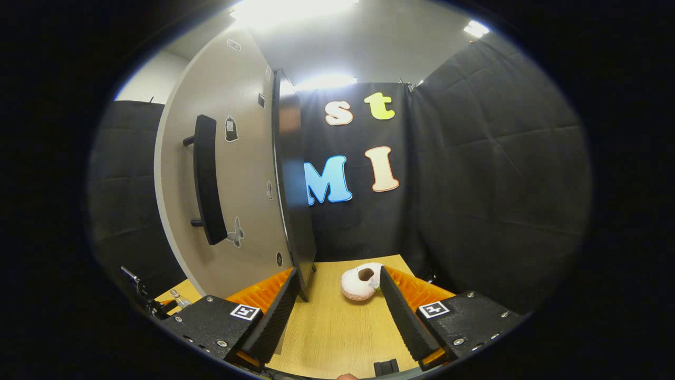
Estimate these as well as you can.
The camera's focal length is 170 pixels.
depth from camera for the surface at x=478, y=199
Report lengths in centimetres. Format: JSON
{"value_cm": 55.0}
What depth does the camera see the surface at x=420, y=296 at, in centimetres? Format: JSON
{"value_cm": 8.3}
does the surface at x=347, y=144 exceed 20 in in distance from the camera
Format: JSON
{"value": true}
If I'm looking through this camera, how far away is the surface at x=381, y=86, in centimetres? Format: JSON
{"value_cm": 105.4}
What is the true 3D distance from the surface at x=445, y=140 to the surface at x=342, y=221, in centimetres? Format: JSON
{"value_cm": 80.4}
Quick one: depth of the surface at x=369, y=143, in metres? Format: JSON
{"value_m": 1.007}
